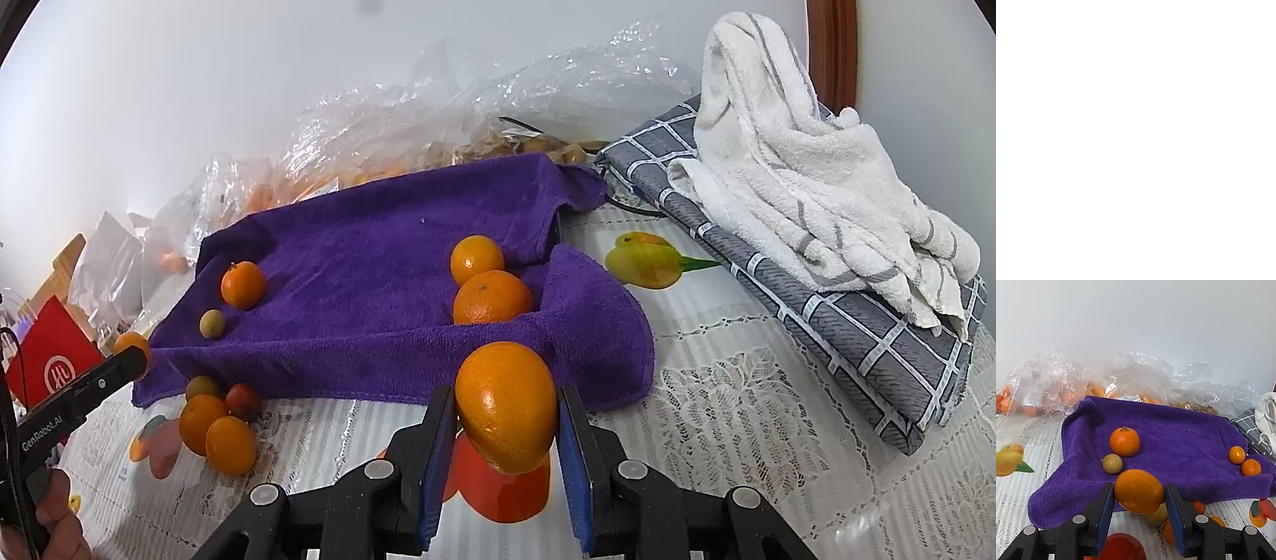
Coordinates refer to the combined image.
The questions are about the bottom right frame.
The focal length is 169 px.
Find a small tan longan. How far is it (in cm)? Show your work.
Pixel: (1112, 464)
Opposite edges: (1102, 464), (1122, 464)
Span in pixels = 1122 − 1102 = 20 px
Real span ≈ 2.4 cm
Depth = focal length × real span ÷ span in pixels = 169 × 2.4 ÷ 20 = 20.3 cm
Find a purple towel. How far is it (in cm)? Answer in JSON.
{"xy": [1170, 440], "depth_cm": 30.1}
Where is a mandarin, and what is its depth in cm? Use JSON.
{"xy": [1124, 441], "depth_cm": 22.1}
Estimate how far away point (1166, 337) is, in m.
0.367
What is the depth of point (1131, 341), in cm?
35.8
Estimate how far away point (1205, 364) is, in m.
0.343
